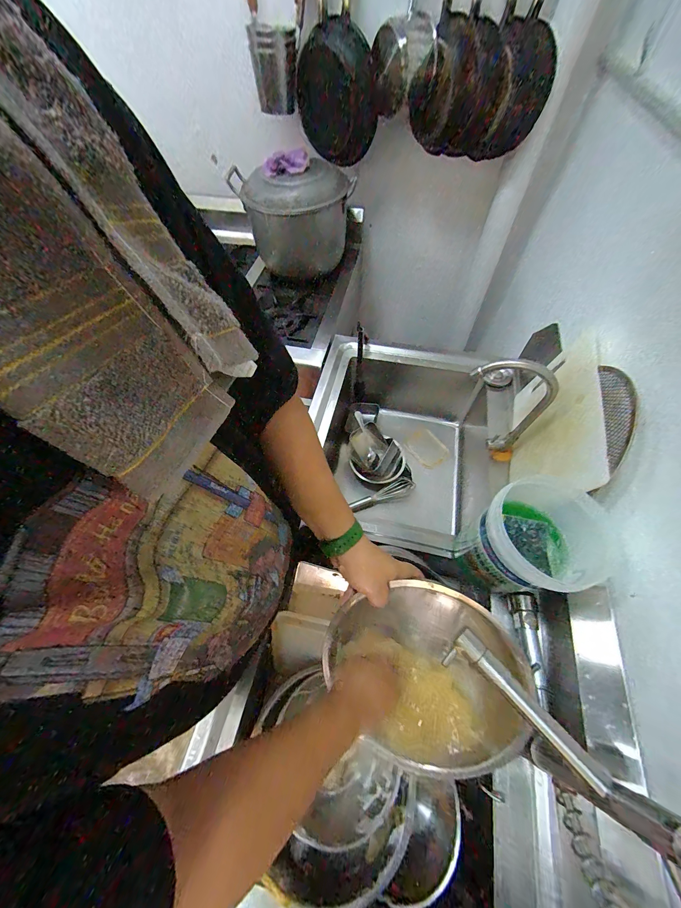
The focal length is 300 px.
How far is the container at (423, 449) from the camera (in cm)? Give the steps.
Opposite edges: (409, 434), (441, 464)
Actual span ≈ 15.0 cm
Span in pixels = √((441 − 409)² + (464 − 434)²) = 44 px
Distance = focal length × actual span ÷ span in pixels = 300 × 15.0 ÷ 44 = 102.3 cm
